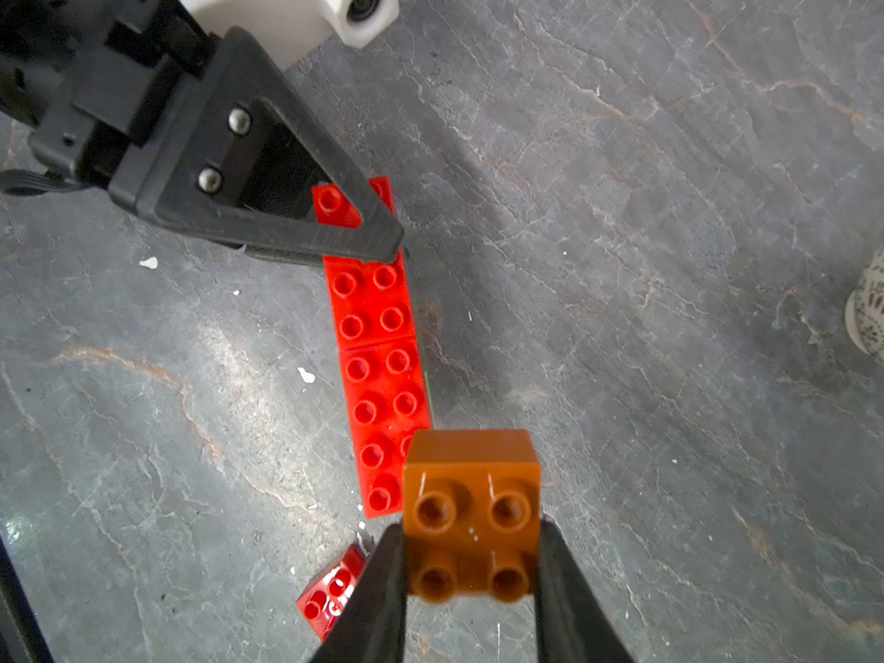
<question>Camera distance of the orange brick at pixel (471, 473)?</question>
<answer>3.3 inches</answer>
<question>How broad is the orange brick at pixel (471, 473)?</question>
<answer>1.2 inches</answer>
